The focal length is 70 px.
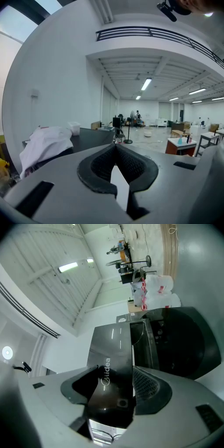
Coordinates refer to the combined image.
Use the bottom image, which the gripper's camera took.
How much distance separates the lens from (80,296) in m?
2.64

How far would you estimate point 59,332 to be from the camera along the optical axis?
1773mm

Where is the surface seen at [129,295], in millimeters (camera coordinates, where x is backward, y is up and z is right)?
(-2544, 1740, 736)

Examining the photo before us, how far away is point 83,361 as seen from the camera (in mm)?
1526

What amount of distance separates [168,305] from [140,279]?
1.67 m

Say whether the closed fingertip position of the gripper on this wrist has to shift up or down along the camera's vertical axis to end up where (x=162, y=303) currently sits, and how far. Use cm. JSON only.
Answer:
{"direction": "up", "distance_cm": 45.2}

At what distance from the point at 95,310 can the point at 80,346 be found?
1429mm

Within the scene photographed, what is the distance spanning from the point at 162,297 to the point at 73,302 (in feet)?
9.27

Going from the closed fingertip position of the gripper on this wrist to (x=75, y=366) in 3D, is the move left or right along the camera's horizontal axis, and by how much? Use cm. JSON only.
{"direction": "left", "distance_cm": 95.7}

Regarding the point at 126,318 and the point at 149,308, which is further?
the point at 149,308

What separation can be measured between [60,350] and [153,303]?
2883mm

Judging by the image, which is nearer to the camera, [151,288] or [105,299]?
[151,288]

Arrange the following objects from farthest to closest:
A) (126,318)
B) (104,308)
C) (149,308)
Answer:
(104,308)
(149,308)
(126,318)

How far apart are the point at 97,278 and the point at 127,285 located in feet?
10.76

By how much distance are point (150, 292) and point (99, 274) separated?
5.94 m

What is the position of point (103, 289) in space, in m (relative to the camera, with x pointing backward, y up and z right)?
(-3.819, 3.071, -0.594)

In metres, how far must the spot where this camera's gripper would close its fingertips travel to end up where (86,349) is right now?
1.73

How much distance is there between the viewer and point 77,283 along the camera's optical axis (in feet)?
7.89

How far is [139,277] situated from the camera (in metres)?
1.79

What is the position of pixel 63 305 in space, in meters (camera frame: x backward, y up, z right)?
(-1.842, 1.005, -1.634)

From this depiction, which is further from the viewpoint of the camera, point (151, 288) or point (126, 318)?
point (151, 288)

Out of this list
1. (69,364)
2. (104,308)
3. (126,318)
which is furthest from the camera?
(104,308)

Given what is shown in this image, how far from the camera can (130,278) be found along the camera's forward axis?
2.26 m

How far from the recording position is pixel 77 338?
1998mm

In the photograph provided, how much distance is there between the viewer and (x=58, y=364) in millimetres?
1772

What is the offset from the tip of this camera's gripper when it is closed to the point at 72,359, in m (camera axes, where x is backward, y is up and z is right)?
(-1.562, -0.620, -1.114)

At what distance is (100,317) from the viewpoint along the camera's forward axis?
2116mm
